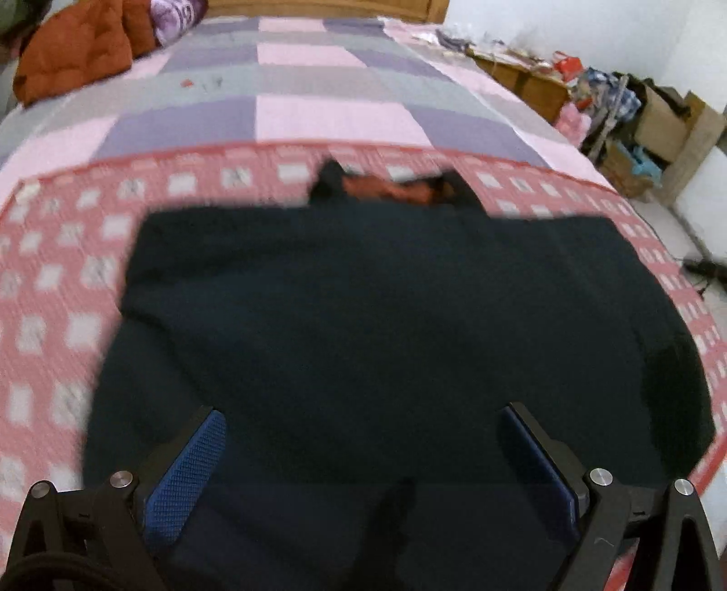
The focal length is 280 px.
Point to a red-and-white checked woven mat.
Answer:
[68, 282]

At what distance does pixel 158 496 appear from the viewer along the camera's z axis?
0.050 meters
